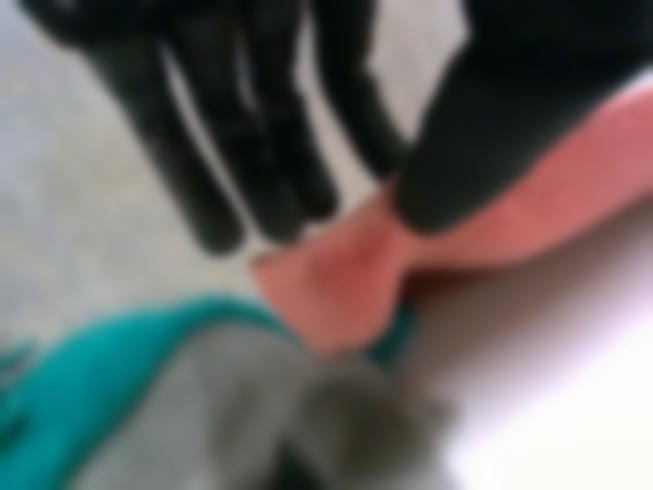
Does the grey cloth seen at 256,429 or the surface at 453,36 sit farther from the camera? The surface at 453,36
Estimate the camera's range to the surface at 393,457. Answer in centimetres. 21 cm
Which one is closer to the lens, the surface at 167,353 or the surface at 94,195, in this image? The surface at 167,353
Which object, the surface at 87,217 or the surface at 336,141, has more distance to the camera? The surface at 336,141
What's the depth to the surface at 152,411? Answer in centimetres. 16 cm
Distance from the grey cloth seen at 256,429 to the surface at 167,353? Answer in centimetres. 5 cm
